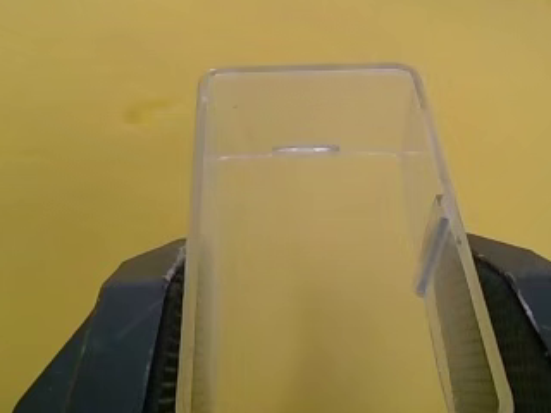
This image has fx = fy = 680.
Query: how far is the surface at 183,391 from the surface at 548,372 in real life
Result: 3.6 cm.
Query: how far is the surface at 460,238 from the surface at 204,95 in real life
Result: 5.0 cm.
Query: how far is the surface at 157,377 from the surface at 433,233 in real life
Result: 4.6 cm.
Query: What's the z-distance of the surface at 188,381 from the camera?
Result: 7.1 cm.
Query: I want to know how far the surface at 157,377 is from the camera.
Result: 6.6 cm.
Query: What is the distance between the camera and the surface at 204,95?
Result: 11.2 cm.
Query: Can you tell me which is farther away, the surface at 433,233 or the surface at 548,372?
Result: The surface at 433,233.
